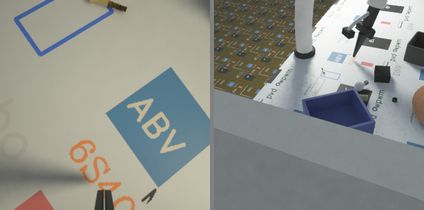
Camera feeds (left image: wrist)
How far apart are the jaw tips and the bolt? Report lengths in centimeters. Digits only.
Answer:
14.0
